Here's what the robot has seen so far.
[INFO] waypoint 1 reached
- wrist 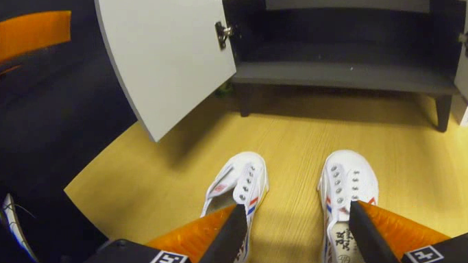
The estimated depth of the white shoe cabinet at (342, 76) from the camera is 35.2 cm.
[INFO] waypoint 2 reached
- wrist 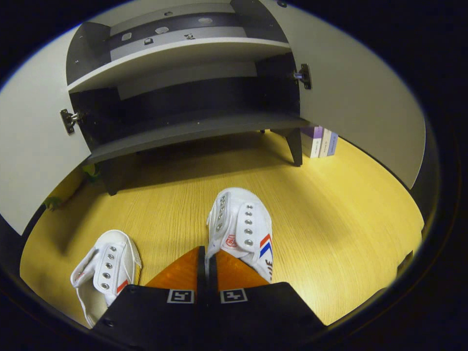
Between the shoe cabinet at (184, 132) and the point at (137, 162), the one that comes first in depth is the shoe cabinet at (184, 132).
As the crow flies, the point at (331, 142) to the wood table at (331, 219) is 26.7 cm.
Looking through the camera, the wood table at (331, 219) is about 23.1 cm away.
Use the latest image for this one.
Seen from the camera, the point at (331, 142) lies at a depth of 38.0 cm.
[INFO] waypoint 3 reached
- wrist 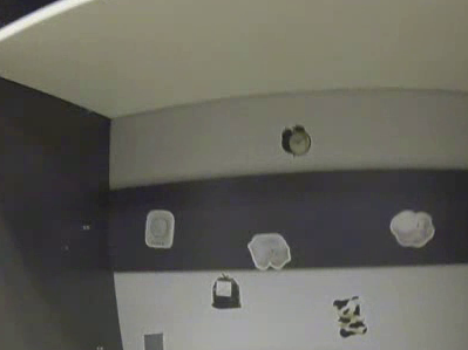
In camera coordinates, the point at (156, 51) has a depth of 31.8 cm.
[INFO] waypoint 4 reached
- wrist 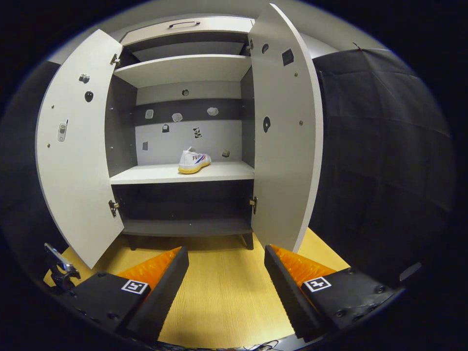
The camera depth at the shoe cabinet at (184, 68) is 43.2 cm.
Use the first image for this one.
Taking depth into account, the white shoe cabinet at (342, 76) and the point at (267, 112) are 23.0 cm apart.
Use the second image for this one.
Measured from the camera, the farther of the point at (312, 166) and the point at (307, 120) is the point at (312, 166).
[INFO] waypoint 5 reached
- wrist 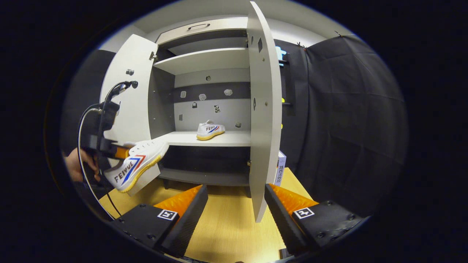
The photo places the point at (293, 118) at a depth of 92.3 cm.
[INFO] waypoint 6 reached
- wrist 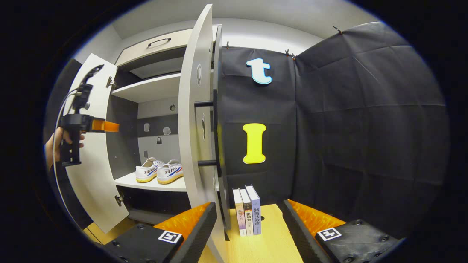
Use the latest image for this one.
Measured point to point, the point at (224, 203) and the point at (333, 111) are 80.9 cm apart.
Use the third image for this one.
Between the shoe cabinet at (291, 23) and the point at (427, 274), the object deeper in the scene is the point at (427, 274).
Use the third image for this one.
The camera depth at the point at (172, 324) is 42.5 cm.
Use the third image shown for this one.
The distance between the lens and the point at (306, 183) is 41.8 cm.
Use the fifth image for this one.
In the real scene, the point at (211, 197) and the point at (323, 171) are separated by 90.7 cm, point to point.
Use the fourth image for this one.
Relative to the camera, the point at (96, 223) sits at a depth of 27.9 cm.
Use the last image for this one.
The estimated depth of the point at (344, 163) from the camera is 57.0 cm.
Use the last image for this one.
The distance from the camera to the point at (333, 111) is 65.6 cm.
